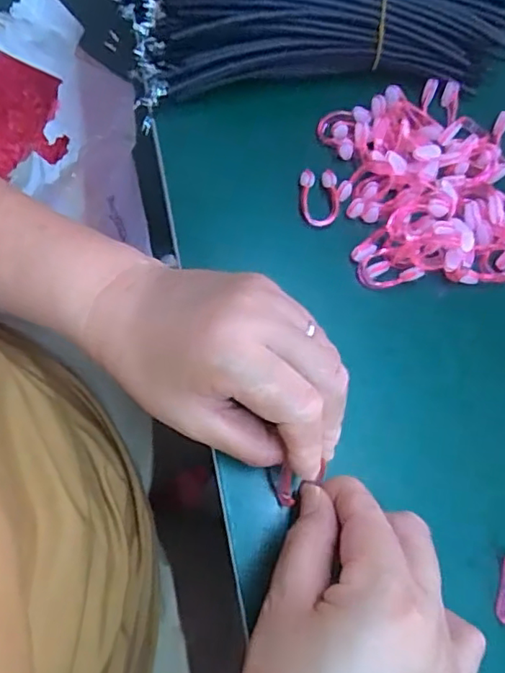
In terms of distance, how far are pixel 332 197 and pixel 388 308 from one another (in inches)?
2.91

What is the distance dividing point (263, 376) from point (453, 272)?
15.5 cm

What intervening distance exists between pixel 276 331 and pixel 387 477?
11.4cm

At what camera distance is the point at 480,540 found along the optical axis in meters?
0.299

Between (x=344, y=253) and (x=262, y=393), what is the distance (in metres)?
0.139

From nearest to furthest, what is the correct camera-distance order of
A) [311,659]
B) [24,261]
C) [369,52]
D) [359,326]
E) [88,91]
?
1. [311,659]
2. [24,261]
3. [359,326]
4. [369,52]
5. [88,91]

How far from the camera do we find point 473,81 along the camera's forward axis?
382 millimetres

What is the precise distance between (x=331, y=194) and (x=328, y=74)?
8.2cm

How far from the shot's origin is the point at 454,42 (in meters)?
0.374

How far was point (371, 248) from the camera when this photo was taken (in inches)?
13.14

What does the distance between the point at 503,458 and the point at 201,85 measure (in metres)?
0.279

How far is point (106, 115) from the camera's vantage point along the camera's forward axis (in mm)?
706

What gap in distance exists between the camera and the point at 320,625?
0.690 ft

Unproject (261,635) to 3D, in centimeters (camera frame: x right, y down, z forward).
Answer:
(0.4, 11.6, 22.0)

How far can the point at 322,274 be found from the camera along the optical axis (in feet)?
1.117

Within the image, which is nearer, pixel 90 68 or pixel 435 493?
pixel 435 493

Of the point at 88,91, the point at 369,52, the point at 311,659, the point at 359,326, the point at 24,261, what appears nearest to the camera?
the point at 311,659

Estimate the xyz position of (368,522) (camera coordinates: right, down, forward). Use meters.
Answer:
(0.049, 0.079, 0.246)

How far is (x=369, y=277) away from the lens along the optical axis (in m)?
0.333

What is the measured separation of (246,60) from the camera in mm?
348

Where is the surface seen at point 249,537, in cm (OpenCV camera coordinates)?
(-0.2, 10.1, 28.7)

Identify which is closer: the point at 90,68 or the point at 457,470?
the point at 457,470

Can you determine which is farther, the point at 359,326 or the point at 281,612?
the point at 359,326
